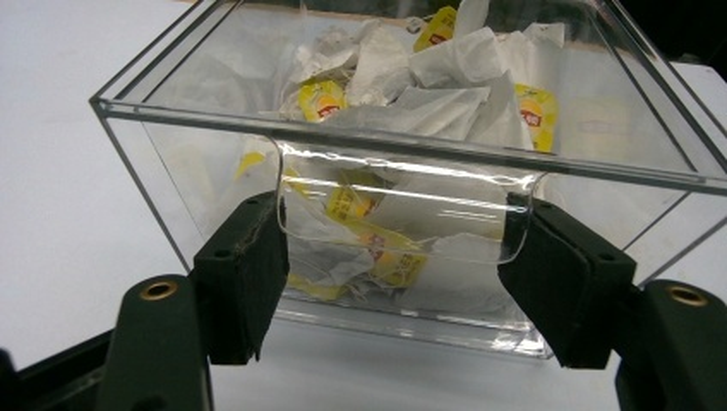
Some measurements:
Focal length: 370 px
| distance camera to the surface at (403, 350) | 0.17 m |
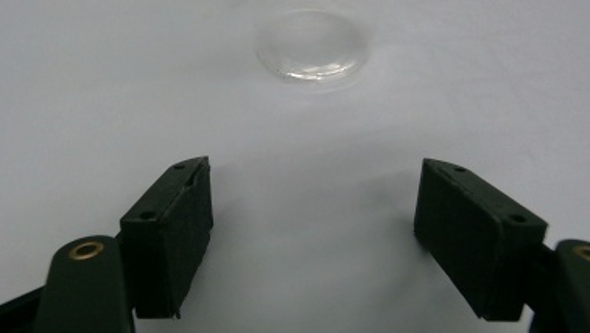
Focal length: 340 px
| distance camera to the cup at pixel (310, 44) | 0.15 m |
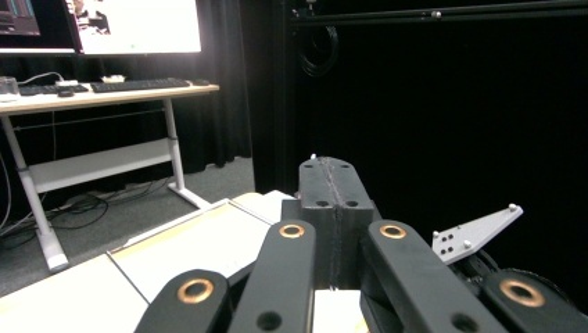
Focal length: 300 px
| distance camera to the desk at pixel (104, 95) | 1.28 m |
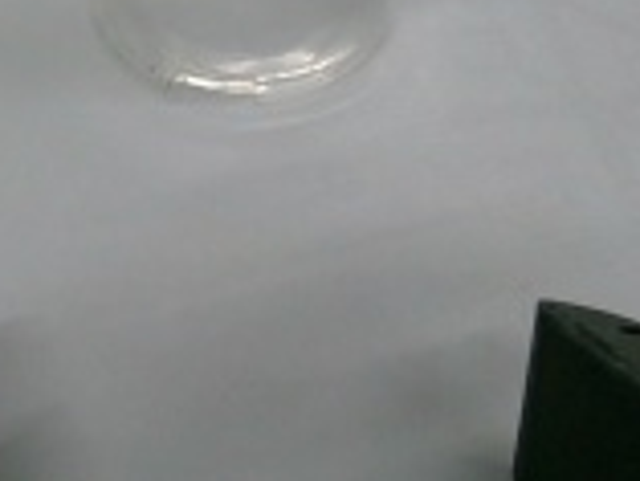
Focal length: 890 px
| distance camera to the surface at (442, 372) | 0.13 m |
